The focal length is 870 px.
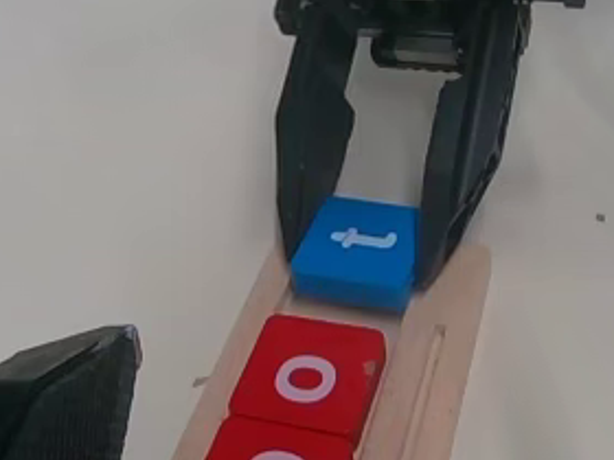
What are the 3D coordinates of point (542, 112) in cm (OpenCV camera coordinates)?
(7.6, -3.8, 27.8)

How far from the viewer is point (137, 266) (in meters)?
0.248

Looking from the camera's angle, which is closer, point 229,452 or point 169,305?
point 229,452

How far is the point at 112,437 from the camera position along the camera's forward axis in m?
0.097

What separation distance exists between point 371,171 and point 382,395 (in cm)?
8.8

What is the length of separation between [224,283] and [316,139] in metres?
0.047

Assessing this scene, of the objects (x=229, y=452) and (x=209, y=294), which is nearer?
(x=229, y=452)

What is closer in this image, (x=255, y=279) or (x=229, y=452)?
(x=229, y=452)

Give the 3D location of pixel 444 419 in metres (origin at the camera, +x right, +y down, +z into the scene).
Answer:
(0.031, 0.043, 0.197)

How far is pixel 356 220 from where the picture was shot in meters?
0.236

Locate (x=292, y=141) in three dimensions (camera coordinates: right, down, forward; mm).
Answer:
(-3, -24, 237)

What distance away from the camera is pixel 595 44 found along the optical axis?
0.310 m

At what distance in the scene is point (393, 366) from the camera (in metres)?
0.206

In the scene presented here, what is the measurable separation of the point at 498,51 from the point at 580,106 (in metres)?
0.064

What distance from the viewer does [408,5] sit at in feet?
0.793

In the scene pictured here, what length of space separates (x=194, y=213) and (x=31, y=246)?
0.050 m

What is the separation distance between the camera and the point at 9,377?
8.2 centimetres

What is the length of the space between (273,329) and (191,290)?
1.48 inches

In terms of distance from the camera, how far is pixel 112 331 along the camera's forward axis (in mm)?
102

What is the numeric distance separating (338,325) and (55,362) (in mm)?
125

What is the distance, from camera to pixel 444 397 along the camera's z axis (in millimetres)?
201
